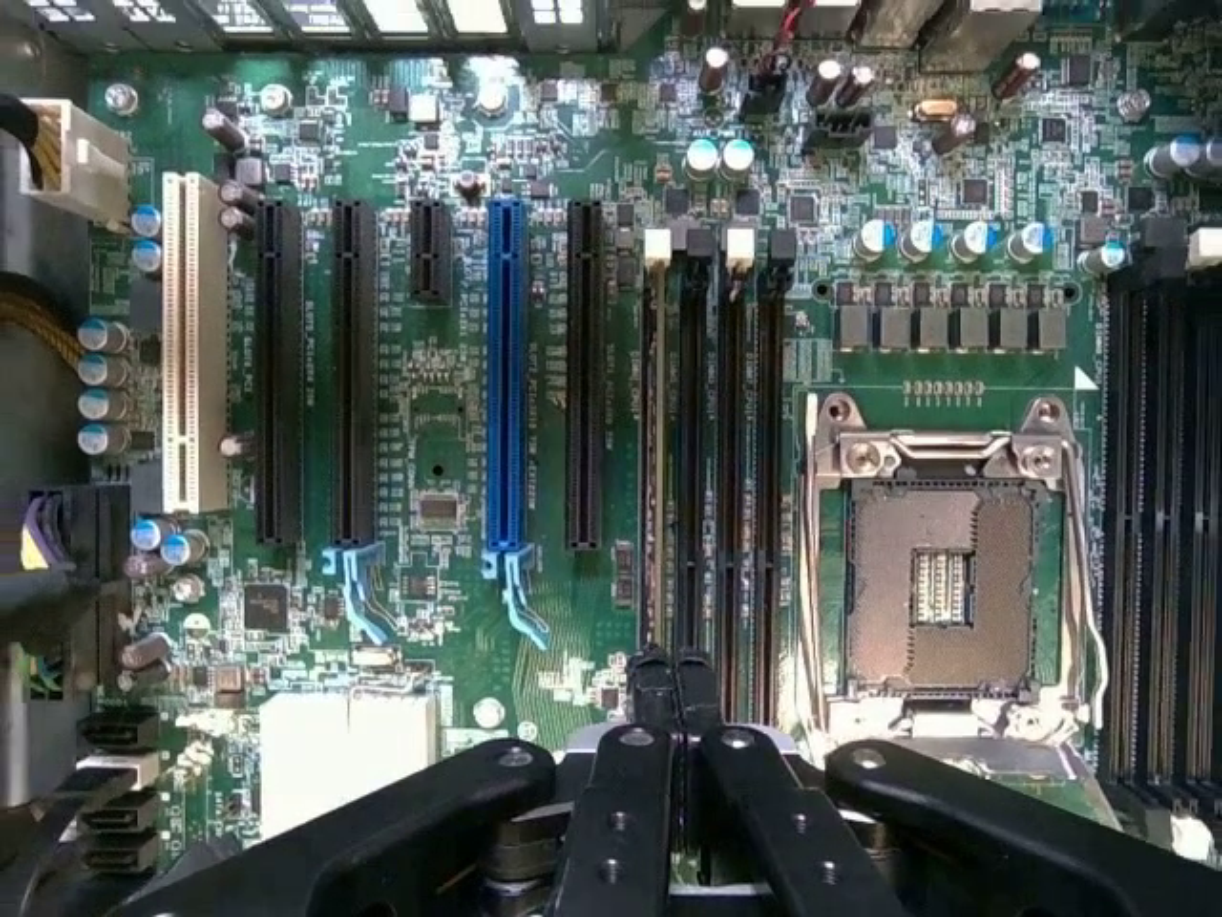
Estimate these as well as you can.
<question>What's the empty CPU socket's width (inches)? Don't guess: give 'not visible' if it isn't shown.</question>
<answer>1.8 inches</answer>
